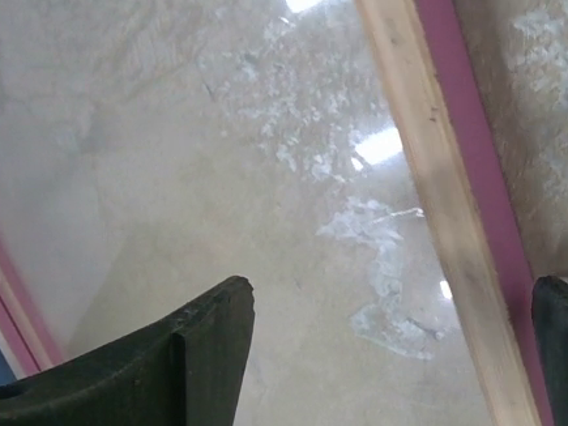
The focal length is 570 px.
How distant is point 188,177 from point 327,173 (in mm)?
68

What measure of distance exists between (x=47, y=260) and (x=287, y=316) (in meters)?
0.17

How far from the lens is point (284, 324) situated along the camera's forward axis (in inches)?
8.98

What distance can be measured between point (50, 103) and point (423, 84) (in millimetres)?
193

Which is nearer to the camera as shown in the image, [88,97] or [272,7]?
[272,7]

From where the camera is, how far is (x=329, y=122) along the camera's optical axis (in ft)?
0.58

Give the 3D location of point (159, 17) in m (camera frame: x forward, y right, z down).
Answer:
(0.208, -0.041, -0.067)

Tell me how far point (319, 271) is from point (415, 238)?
4.5cm

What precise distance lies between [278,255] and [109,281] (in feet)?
0.40

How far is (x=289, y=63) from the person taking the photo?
179mm

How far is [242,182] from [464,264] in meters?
0.10

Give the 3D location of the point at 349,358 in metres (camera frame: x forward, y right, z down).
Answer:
(0.211, 0.025, 0.055)

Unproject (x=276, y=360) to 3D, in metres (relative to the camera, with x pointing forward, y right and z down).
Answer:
(0.241, -0.003, 0.061)

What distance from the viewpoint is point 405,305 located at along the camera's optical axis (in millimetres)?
184

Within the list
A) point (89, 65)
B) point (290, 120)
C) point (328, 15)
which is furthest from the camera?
point (89, 65)

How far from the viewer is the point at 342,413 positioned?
22.6 centimetres

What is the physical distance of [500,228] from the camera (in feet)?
0.47

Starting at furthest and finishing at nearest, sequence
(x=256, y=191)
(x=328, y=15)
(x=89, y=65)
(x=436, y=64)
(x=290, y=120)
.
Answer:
(x=89, y=65) > (x=256, y=191) > (x=290, y=120) > (x=328, y=15) > (x=436, y=64)

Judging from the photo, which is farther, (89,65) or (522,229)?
(89,65)

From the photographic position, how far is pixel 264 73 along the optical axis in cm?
18.7

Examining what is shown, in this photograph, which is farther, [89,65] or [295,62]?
[89,65]

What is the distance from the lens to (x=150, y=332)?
0.11 meters

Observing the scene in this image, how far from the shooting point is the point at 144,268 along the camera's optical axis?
27.7cm
